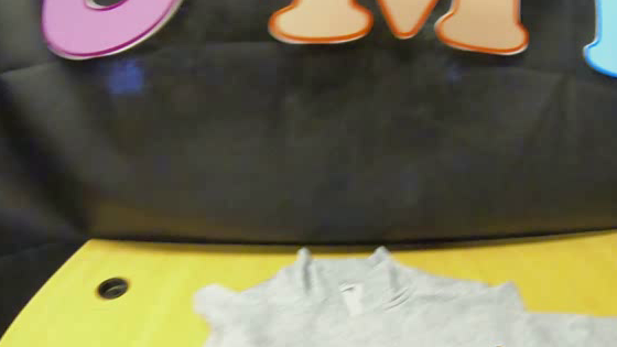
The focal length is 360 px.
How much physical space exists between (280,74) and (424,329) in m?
0.360

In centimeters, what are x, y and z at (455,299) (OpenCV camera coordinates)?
(16.5, 16.6, 35.7)

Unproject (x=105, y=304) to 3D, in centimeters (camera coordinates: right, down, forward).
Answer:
(-27.8, 17.5, 37.6)

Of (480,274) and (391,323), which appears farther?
(480,274)

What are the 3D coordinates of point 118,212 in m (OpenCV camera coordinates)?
(-0.294, 0.055, 0.479)

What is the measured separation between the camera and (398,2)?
0.359 m

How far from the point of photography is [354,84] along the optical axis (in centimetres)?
39.9

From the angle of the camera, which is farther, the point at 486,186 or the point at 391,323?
the point at 486,186

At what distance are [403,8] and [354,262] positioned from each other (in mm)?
371

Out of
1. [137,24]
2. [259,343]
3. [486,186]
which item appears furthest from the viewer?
[486,186]

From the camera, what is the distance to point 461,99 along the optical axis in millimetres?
394

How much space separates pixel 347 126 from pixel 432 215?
18.1 cm

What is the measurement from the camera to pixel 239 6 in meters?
0.366

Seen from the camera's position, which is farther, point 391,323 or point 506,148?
point 506,148

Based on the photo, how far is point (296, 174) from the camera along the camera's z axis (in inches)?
17.54

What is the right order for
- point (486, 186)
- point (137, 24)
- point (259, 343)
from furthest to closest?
point (486, 186)
point (137, 24)
point (259, 343)

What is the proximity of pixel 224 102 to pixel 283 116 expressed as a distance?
76 mm

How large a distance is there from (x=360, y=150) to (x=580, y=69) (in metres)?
0.340

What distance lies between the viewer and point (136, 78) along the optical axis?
15.74 inches

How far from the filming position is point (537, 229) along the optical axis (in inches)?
18.00

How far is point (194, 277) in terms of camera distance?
1.444 ft

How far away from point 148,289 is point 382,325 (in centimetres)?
30.4

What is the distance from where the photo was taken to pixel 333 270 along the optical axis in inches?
17.33
